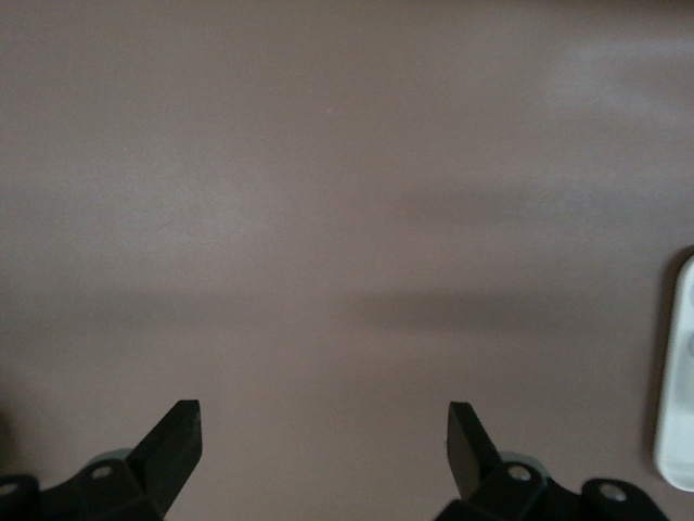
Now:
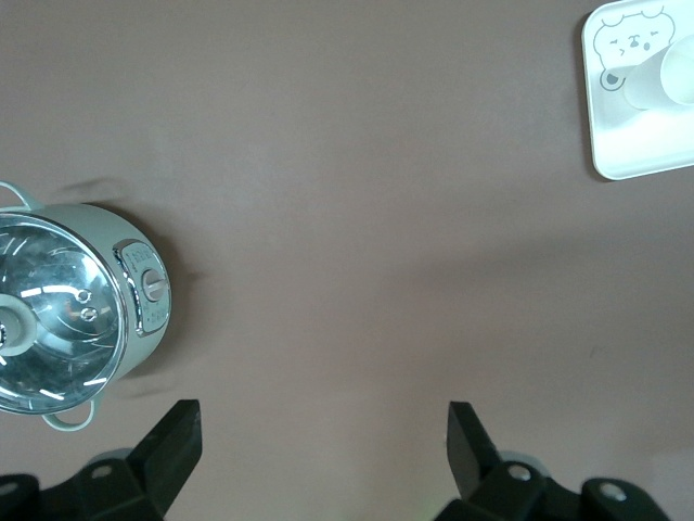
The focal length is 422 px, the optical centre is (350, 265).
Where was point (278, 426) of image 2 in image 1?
out of view
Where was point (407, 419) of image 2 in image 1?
out of view
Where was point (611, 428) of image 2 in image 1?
out of view
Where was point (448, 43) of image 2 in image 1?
[483, 239]
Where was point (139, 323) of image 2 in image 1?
out of view
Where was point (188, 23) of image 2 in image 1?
[99, 119]
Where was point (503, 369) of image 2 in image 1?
out of view
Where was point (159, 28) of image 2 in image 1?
[54, 117]
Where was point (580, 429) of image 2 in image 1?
out of view
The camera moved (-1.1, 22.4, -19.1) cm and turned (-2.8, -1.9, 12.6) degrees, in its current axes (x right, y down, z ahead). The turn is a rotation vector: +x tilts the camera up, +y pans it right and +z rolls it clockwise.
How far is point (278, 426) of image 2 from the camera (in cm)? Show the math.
In image 1: out of view, so can't triangulate
Depth ~ 64.5 cm
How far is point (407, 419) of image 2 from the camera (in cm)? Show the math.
In image 1: out of view, so can't triangulate
Depth ~ 64.0 cm
